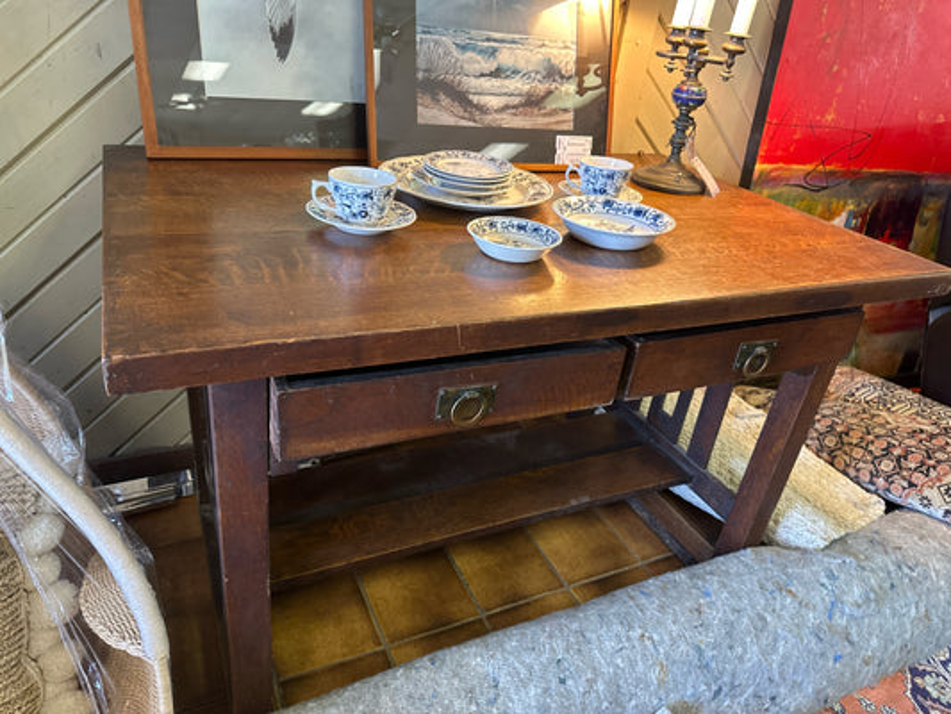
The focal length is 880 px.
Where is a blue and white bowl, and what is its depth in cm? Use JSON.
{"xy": [612, 222], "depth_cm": 143.9}
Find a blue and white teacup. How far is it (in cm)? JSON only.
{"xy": [359, 193], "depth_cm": 125.9}
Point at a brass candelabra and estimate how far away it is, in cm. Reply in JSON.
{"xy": [687, 102], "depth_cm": 169.0}
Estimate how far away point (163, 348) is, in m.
0.996
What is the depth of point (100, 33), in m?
1.570
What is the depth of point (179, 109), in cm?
148.4
